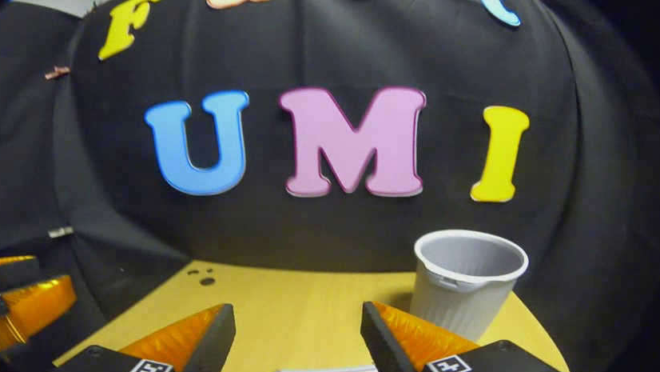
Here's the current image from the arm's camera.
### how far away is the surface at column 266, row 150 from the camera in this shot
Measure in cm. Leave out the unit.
56.5

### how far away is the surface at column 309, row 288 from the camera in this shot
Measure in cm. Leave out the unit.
56.0

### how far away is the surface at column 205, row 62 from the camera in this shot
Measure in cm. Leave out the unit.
49.7

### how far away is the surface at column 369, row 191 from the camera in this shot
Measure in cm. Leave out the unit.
58.5

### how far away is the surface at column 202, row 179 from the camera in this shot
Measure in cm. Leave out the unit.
58.4

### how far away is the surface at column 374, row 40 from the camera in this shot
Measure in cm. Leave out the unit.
47.8

